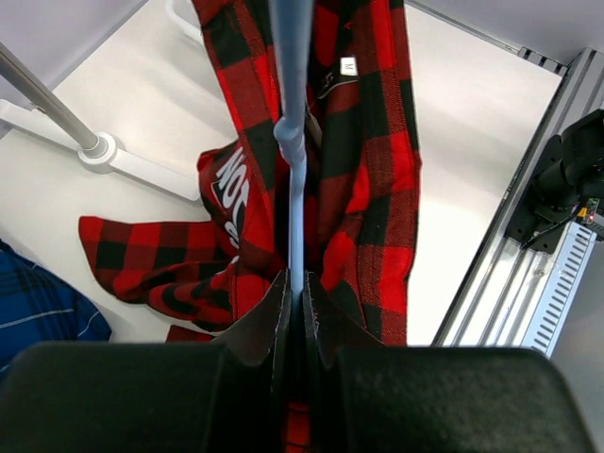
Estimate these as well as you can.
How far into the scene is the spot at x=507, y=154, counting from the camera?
580 millimeters
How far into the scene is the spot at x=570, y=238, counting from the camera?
535 millimeters
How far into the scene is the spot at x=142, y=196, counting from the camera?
539 millimeters
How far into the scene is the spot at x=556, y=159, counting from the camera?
565 millimeters
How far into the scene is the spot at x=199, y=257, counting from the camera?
499 millimeters
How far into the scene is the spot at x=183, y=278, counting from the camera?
469 millimeters
